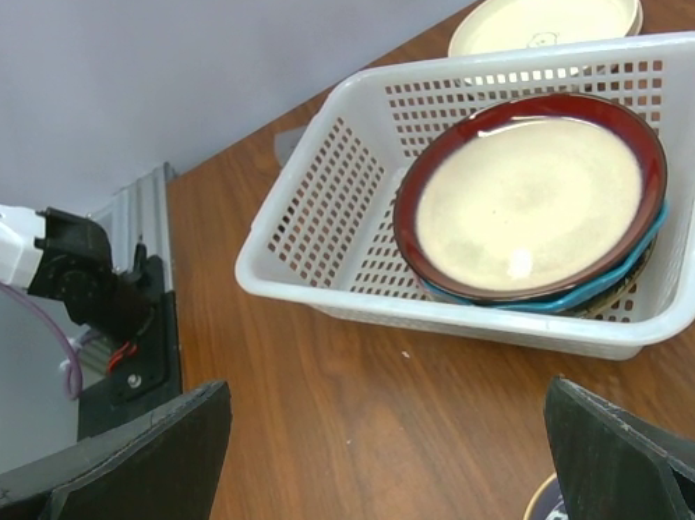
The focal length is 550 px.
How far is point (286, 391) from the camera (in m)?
0.504
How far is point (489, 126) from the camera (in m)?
0.469
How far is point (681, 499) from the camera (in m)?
0.079
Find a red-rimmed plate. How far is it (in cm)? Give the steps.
Pixel: (595, 110)
Opposite edges: (394, 223), (665, 172)
Size in pixels = √((665 - 394)² + (223 - 172)²) = 276 px
True size ≈ 20.1 cm
Depth = focal length × true size / size in pixels = 550 × 20.1 / 276 = 40.1 cm
